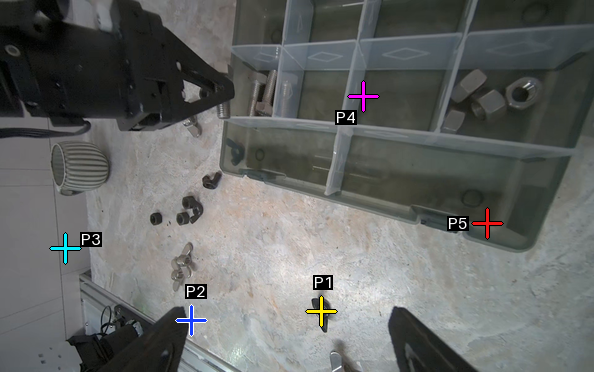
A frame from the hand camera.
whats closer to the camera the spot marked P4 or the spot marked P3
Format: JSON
{"answer": "spot marked P4"}
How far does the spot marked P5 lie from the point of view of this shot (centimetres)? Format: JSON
{"answer_cm": 18.9}
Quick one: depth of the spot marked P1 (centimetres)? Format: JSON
{"answer_cm": 27.1}
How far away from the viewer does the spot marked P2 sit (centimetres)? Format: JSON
{"answer_cm": 40.0}
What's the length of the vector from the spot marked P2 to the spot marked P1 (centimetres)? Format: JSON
{"answer_cm": 27.4}
